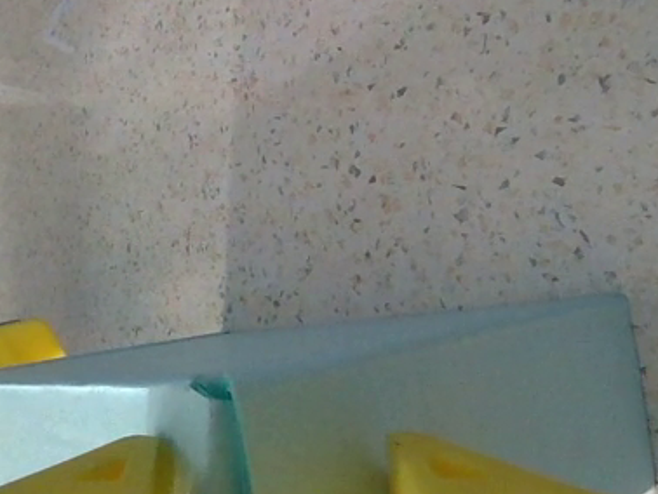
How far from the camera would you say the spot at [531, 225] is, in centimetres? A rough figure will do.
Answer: Looks like 16 centimetres.
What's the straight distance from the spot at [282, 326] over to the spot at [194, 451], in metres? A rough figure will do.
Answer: 0.15 metres or so.
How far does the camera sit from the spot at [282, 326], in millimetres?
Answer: Its depth is about 236 millimetres.
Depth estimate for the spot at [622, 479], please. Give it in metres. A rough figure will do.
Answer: Somewhere near 0.14 metres.
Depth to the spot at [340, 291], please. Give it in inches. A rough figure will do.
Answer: Roughly 8 inches from the viewpoint.
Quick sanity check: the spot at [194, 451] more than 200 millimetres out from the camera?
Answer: no
